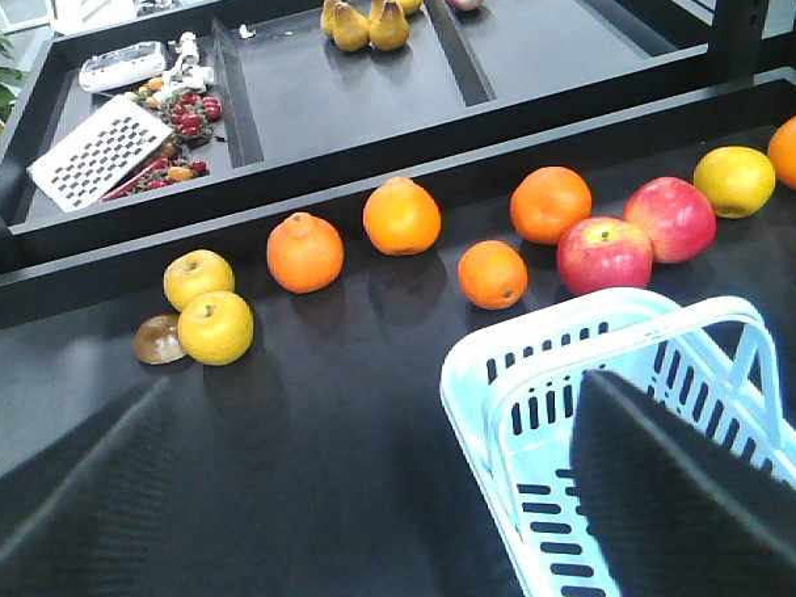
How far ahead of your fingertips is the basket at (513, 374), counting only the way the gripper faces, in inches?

Looks like 8.4 in.

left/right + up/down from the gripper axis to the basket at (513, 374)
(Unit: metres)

Move 0.080 m right and 0.126 m down.

